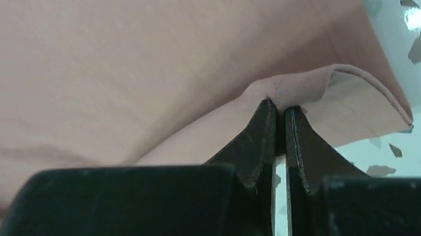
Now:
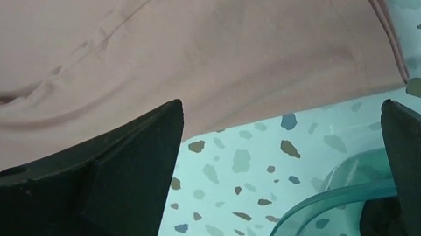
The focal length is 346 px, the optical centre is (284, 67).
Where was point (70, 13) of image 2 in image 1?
hidden
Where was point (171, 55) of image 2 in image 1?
hidden
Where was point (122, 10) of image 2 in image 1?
hidden
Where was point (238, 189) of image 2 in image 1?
out of view
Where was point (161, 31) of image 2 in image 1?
hidden
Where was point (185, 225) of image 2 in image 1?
out of view
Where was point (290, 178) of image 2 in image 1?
out of view
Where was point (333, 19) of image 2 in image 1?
hidden
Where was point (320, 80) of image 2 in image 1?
hidden
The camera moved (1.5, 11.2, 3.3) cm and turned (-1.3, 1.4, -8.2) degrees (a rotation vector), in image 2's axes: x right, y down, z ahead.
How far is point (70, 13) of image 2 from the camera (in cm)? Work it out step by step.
Same point in image 1: hidden, so can't triangulate
Depth ≈ 26.5 cm
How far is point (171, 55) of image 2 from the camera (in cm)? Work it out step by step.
Same point in image 1: hidden, so can't triangulate
Depth ≈ 25.8 cm
